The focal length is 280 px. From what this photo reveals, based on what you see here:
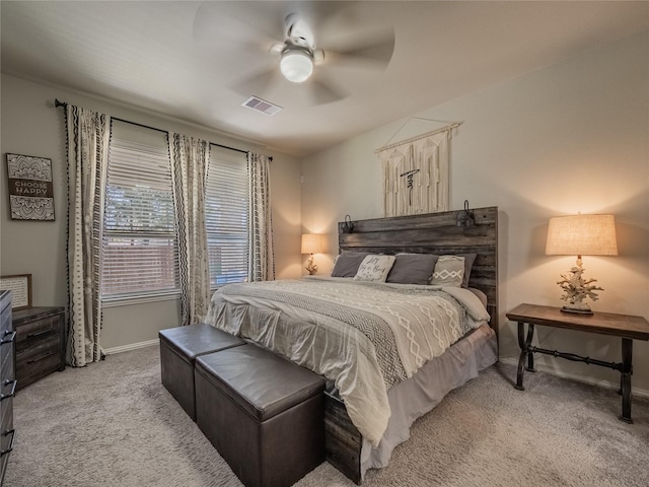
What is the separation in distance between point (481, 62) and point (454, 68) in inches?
8.2

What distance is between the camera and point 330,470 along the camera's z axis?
1442 millimetres

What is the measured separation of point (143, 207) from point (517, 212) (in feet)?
13.1

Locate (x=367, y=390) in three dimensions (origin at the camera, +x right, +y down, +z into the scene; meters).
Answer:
(0.21, 0.70, 1.35)

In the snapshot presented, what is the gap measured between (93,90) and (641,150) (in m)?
4.86

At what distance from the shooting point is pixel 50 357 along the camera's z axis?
2518 millimetres

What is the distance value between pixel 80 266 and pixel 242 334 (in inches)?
75.6

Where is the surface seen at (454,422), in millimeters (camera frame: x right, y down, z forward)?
(836, 1148, 1813)

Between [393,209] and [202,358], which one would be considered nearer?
[202,358]

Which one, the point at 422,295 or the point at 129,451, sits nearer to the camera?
the point at 129,451

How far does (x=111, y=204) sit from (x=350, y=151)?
10.2ft

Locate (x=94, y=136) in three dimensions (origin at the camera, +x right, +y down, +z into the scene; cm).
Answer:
(-238, -111, 293)

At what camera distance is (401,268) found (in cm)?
292

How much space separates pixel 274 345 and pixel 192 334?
80cm

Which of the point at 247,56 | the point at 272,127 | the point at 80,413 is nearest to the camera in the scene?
the point at 80,413

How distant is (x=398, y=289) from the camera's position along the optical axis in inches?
97.0

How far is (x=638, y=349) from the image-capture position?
215cm

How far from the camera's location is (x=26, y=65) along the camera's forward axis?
8.11ft

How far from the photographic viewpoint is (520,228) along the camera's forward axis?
2674 mm

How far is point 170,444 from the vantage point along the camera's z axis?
1.65m

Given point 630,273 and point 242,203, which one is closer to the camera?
point 630,273

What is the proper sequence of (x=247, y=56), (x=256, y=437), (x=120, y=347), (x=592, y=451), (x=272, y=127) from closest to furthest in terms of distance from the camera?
(x=256, y=437) → (x=592, y=451) → (x=247, y=56) → (x=120, y=347) → (x=272, y=127)

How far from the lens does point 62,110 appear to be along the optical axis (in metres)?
2.81
